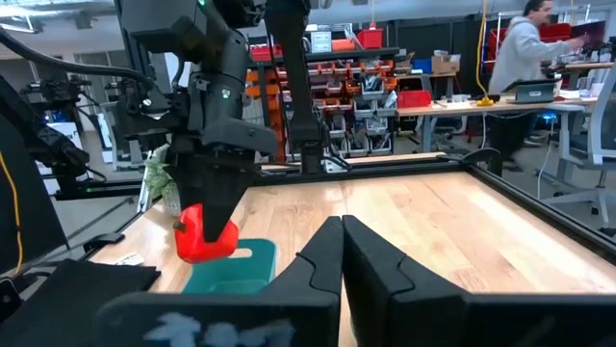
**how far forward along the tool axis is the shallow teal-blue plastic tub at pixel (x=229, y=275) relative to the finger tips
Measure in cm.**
21.8cm

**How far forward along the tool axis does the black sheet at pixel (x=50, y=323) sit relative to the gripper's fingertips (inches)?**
6.1in

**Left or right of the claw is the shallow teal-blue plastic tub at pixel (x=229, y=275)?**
left

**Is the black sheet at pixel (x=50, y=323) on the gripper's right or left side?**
left

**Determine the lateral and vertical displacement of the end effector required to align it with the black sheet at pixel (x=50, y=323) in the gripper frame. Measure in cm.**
28.7cm left, then 20.8cm down

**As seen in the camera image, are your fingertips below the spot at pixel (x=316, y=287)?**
no

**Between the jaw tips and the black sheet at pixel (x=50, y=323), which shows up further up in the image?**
the jaw tips

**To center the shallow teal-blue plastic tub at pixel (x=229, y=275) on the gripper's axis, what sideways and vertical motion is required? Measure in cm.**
10.9cm left, then 19.4cm down

